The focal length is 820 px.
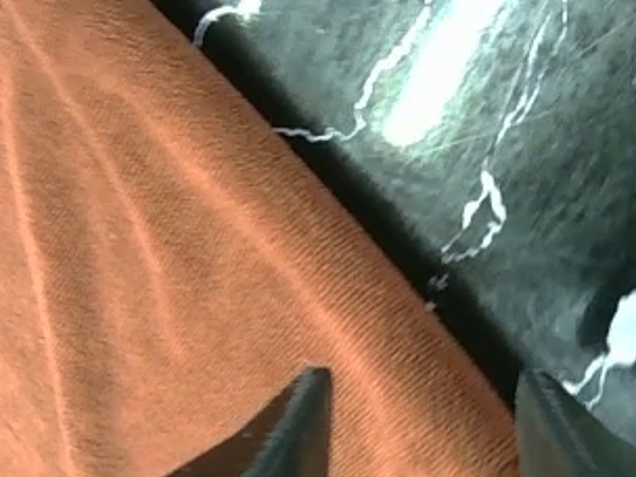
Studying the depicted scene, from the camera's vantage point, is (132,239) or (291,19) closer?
(291,19)

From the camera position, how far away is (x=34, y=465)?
0.32m

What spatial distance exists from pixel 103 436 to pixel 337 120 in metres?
0.15

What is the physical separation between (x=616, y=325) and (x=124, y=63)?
117 millimetres

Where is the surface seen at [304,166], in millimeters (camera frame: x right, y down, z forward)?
(-2, -15, 176)

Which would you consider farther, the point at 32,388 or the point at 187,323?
the point at 32,388

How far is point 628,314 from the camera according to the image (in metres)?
0.14

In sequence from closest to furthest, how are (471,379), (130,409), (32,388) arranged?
1. (471,379)
2. (130,409)
3. (32,388)

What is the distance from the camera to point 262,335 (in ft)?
0.66

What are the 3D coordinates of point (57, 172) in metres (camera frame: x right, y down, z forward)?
(-0.069, -0.017, 0.232)

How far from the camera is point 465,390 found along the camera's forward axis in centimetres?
16.2

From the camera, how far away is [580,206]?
0.14 meters

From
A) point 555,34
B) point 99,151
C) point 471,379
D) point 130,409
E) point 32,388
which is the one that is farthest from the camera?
point 32,388

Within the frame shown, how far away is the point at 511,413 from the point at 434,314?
26 mm

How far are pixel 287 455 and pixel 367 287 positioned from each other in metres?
0.07

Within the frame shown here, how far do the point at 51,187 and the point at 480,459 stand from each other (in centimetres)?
14.1

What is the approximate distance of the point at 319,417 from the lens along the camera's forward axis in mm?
127

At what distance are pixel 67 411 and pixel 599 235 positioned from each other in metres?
0.19

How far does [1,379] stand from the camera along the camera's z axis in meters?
0.31

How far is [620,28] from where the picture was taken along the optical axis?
12.6 centimetres

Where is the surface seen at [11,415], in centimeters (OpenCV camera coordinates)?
(-11.1, 6.5, 31.5)

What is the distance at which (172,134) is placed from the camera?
18.4cm

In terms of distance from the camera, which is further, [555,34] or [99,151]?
[99,151]
